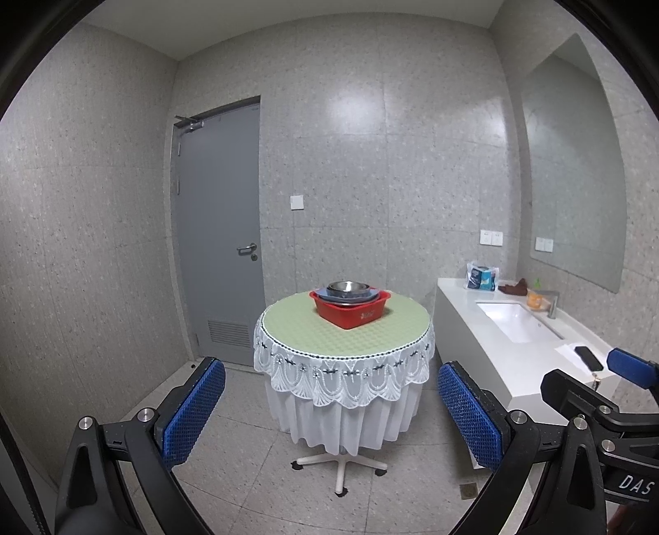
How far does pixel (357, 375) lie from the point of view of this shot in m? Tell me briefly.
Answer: Along the camera's viewing axis, pixel (357, 375) is 0.61 meters out.
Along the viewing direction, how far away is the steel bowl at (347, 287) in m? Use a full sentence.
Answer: The steel bowl at (347, 287) has a depth from the camera of 0.94 meters.
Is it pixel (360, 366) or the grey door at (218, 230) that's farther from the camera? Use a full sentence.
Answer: Of pixel (360, 366) and the grey door at (218, 230), the one farther from the camera is the grey door at (218, 230).
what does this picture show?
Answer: a grey-tiled washroom with a small round table in the middle, a sink counter on the right and a gripper's jaws at the bottom edge.
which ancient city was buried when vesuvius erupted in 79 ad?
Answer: pompeii
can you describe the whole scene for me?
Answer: it's a plain room with grey speckled tiles and a closed grey door. a round table with a green top and a white lacy skirt stands in the middle, holding a red tub with metal bowls in it. on the right there's a white counter with a sink, a tap and a mirror above it.
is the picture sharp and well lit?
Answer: yes, it's fairly clear and evenly lit, though the wide lens bends the edges.
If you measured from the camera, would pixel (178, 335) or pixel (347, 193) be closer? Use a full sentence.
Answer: Between pixel (178, 335) and pixel (347, 193), the one closer to the camera is pixel (347, 193).
